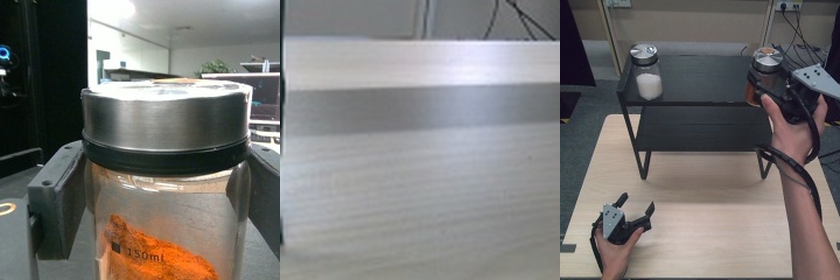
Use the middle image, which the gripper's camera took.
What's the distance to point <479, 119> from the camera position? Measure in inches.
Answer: 17.5 inches
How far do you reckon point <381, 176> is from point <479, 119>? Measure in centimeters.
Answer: 13.5 centimeters
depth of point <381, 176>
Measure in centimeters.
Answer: 33.6 centimeters
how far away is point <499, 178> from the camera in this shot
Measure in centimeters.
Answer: 34.8 centimeters
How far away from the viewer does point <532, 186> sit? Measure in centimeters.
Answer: 34.3 centimeters
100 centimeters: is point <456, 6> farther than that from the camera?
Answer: yep
